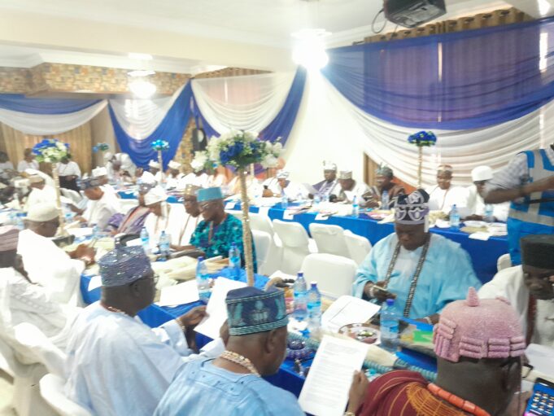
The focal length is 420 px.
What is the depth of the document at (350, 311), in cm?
204.8
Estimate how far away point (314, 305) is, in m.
1.880
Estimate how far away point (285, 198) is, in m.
5.349
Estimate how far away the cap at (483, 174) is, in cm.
445.0
